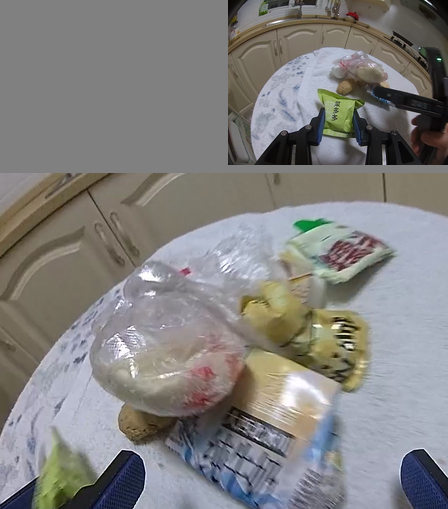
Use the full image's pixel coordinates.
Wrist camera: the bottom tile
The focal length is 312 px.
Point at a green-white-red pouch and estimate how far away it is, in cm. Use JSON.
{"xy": [338, 249], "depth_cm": 20.6}
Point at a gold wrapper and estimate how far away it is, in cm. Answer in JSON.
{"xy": [338, 344], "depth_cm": 15.5}
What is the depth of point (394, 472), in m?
0.133
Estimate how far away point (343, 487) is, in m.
0.133
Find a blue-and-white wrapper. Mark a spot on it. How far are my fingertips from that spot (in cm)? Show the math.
Where the fingertips would meet: at (272, 448), depth: about 12.9 cm
Blue-and-white wrapper: at (272, 460), depth: about 12.4 cm
Ahead = object depth - fingertip depth = 12.4 - 12.9 = -0.5 cm
Right of the fingertips: about 0.0 cm
Down from the fingertips: about 0.4 cm
Distance = sqrt(ahead^2 + right^2 + down^2) = sqrt((-0.5)^2 + 0.0^2 + 0.4^2) = 0.6 cm
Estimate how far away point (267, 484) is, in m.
0.121
